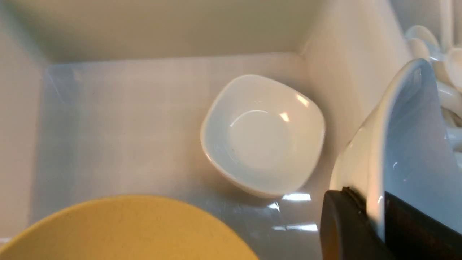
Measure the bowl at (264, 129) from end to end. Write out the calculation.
Actual size ≈ 12.7 cm
Edge pixels: (210, 108), (315, 165)
Size in pixels = √((315 - 210)² + (165 - 108)²) = 119 px
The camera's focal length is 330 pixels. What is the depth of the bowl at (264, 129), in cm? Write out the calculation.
Distance = focal length · actual size / size in pixels = 330 · 12.7 / 119 = 35.2 cm
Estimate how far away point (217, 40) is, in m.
0.402
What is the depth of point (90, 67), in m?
0.407
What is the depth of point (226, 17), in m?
0.369
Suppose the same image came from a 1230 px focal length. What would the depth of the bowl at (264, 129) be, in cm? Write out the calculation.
Distance = focal length · actual size / size in pixels = 1230 · 12.7 / 119 = 131.3 cm
